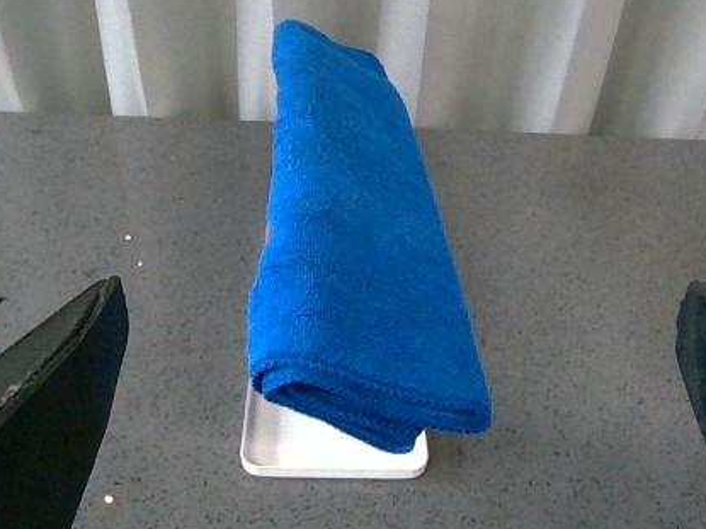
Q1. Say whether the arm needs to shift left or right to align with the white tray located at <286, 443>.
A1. left

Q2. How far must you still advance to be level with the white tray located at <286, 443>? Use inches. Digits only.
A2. 7.1

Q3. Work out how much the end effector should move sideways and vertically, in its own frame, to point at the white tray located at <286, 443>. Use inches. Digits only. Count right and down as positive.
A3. (-1.4, 10.4)

